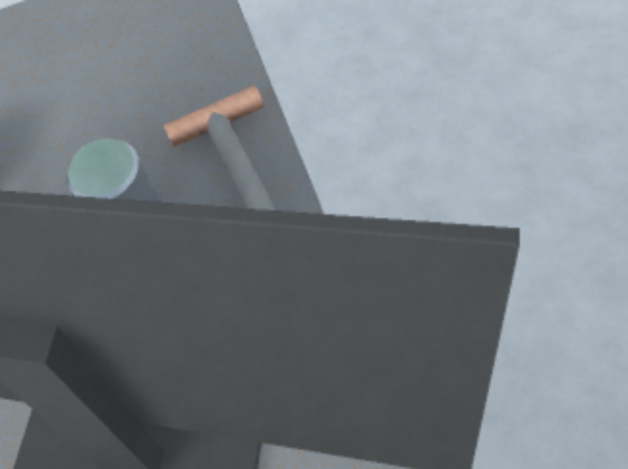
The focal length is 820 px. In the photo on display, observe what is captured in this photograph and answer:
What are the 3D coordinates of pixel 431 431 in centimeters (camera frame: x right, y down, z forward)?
(7.0, 12.2, 54.2)

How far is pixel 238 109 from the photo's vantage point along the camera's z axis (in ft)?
2.92

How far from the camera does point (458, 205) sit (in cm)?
156.8

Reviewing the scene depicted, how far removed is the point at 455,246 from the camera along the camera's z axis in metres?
0.33

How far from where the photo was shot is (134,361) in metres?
0.53

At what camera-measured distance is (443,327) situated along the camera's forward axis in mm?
402

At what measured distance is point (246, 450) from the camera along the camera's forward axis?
714 millimetres

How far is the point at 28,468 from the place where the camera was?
2.359ft

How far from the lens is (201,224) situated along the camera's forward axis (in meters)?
0.35

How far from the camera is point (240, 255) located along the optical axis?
369 millimetres
